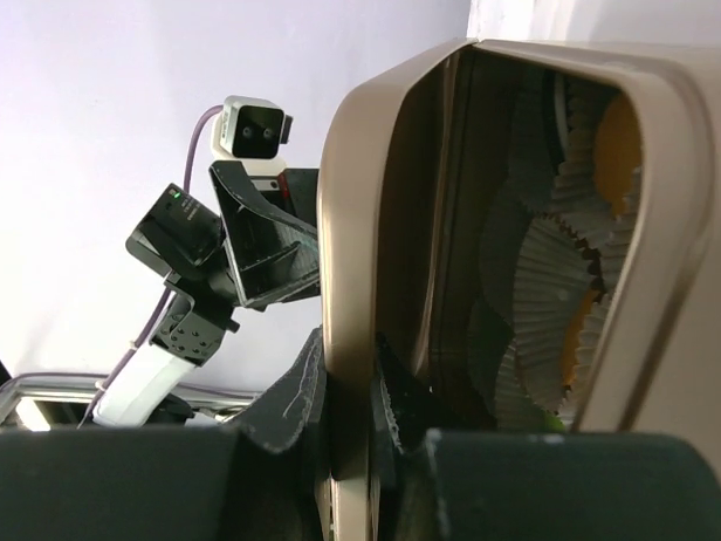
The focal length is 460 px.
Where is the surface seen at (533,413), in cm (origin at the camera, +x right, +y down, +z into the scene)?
(8.4, 6.9, 22.0)

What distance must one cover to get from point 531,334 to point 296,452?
18.0cm

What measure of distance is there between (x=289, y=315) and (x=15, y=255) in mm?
513

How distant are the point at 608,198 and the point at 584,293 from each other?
0.153ft

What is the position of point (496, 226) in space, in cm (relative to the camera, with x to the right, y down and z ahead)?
(7.4, -2.4, 24.8)

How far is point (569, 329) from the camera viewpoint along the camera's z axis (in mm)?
186

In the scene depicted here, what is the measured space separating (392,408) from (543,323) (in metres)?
0.137

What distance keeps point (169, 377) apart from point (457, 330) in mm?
324

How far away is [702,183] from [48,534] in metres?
0.079

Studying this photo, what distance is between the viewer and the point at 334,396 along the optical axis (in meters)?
0.089

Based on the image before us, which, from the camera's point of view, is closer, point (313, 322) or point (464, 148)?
point (464, 148)

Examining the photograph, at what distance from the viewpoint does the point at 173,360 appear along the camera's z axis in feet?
1.465

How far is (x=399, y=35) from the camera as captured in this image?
23.04 inches

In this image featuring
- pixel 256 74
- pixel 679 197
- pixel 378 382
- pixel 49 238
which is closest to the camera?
pixel 679 197

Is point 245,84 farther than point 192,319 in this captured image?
Yes

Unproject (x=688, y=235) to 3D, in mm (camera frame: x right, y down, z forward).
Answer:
(44, -5, 62)

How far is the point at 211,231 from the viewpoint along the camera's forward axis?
0.384 meters

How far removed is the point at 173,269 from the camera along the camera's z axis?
14.95 inches

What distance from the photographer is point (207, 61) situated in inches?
24.17

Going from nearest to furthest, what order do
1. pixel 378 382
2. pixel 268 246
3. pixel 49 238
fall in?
pixel 378 382
pixel 268 246
pixel 49 238

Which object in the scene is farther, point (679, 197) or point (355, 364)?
point (355, 364)

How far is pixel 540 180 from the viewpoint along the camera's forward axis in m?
0.196

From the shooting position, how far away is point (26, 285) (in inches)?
34.31
